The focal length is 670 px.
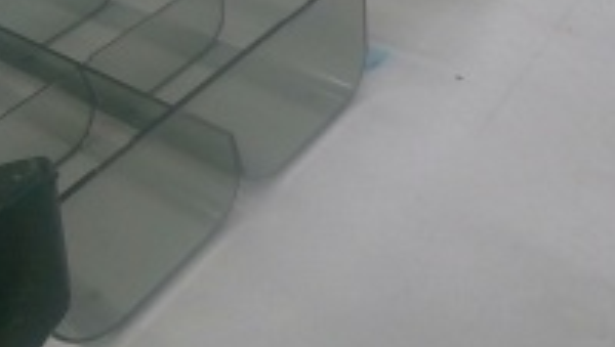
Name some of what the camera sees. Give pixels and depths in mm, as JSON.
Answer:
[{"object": "box", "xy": [41, 53], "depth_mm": 212}]

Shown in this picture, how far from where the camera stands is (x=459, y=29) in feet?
0.77

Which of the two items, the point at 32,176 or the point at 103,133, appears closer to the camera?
the point at 32,176

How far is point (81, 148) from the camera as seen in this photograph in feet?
0.69

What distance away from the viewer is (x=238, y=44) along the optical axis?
240 mm

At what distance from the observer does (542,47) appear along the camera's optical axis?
0.22 metres

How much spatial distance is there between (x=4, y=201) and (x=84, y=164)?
0.14 m

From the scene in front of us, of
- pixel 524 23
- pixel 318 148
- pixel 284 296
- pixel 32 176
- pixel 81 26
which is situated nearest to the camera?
pixel 32 176

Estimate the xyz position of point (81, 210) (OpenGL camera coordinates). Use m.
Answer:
(-0.046, -0.008, -0.140)

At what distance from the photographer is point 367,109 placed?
210mm

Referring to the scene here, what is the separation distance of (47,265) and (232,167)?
0.10 m

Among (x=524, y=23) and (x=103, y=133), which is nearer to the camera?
(x=103, y=133)

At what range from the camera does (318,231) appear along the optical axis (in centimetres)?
17.7

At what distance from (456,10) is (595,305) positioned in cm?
12.9

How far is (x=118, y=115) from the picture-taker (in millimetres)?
207

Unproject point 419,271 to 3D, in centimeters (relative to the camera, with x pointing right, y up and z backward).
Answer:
(2.8, -2.4, -16.5)

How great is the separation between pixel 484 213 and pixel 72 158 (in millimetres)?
124

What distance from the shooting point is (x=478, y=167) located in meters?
0.19
